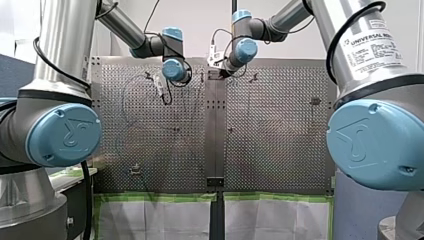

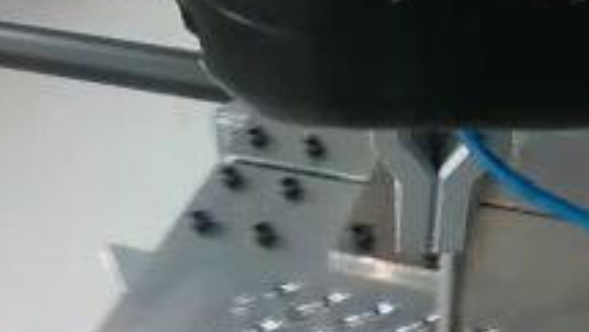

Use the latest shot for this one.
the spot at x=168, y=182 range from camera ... 1.44 meters
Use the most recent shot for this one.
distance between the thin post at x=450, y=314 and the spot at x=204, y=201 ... 0.14 meters
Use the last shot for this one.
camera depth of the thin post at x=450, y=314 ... 0.29 meters
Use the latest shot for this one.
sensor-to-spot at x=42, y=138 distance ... 1.56 meters
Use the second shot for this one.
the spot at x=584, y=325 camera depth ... 0.31 meters
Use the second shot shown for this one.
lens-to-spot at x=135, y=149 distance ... 1.51 meters
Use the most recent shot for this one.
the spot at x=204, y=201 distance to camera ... 0.38 meters
